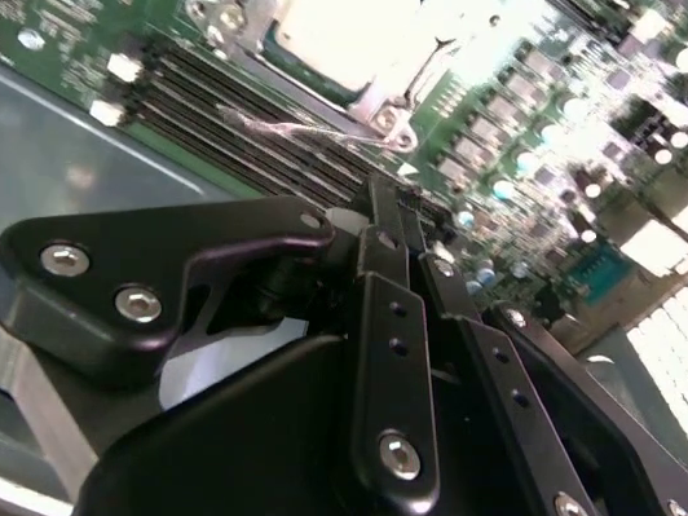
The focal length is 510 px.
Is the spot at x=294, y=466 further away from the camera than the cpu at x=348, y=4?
No
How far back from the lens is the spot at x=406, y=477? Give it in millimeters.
63
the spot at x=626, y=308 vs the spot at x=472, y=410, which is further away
spot at x=626, y=308
